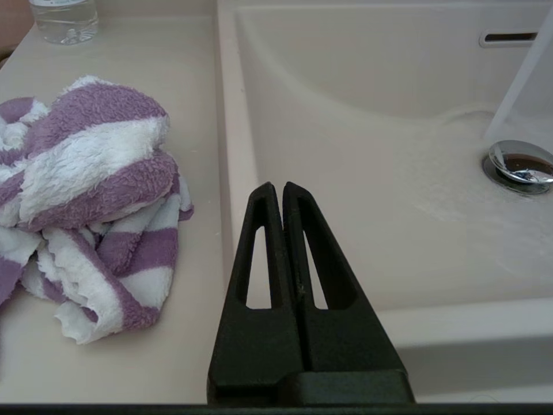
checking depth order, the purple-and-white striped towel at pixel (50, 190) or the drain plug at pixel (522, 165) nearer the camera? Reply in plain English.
Checking the purple-and-white striped towel at pixel (50, 190) against the drain plug at pixel (522, 165), the one with less depth is the purple-and-white striped towel.
